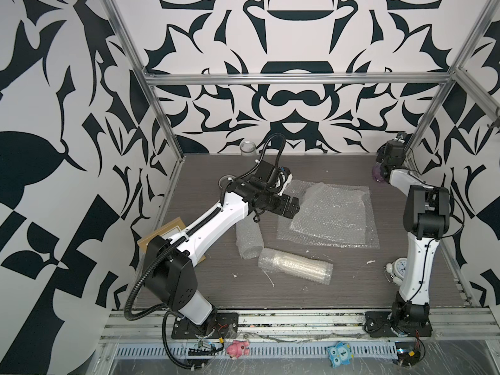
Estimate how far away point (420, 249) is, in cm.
63.1
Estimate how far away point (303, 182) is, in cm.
110.1
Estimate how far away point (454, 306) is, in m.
0.797
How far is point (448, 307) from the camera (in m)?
0.805
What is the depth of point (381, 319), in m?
0.763
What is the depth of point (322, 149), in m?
1.256
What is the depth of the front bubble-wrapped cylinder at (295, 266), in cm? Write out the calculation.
Physical size ≈ 25.7 cm
Edges: (258, 258), (332, 274)
Size in pixels = √((332 − 258)² + (274 − 258)²) = 76 px
Focal length ≈ 240 px
Depth = focal length × physical size ÷ size in pixels = 240 × 25.7 ÷ 76 = 81.2 cm
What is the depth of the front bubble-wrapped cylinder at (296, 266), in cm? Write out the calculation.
Physical size ≈ 8.0 cm
Edges: (293, 278), (298, 254)
Size in pixels = √((298 − 293)² + (278 − 254)²) = 25 px
Depth = focal length × physical size ÷ size in pixels = 240 × 8.0 ÷ 25 = 76.8 cm
